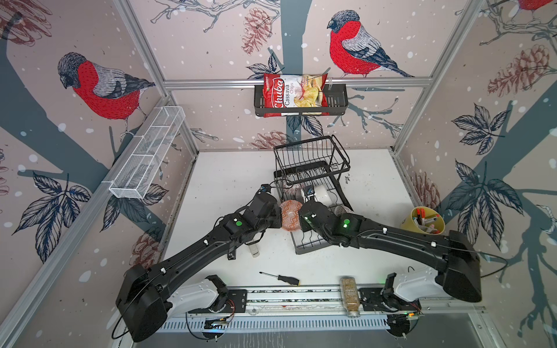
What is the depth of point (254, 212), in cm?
58.8
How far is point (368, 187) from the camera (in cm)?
106.9
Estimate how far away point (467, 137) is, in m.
0.771
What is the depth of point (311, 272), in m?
0.816
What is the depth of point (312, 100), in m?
0.888
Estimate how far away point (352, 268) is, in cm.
82.8
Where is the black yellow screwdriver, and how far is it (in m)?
(295, 282), 0.774 m
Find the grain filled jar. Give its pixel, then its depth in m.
(349, 296), 0.713 m
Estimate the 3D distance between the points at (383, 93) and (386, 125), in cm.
21.1
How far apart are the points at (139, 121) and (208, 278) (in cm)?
65.8
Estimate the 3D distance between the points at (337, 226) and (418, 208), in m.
0.459
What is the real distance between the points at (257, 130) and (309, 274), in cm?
75.9
